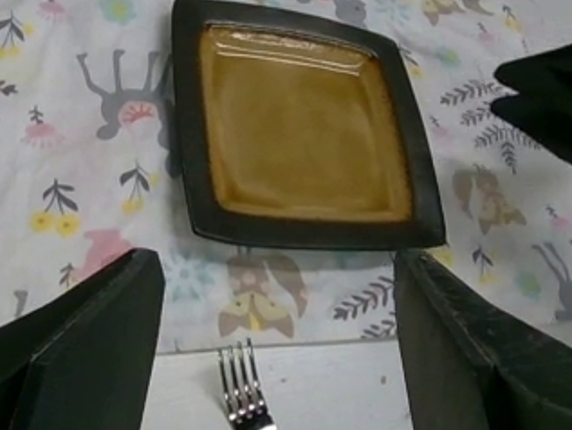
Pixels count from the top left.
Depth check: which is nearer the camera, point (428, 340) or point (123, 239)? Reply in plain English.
That would be point (428, 340).
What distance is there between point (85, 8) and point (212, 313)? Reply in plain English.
About 235 mm, straight-line.
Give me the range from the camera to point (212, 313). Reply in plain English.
Around 434 mm.
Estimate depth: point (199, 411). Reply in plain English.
Estimated at 406 mm.
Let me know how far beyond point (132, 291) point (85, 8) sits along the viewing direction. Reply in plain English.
Point (85, 8) is 369 mm farther back.
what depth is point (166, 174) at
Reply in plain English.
Depth: 459 mm.
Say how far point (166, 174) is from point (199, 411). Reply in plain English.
150 mm or so.
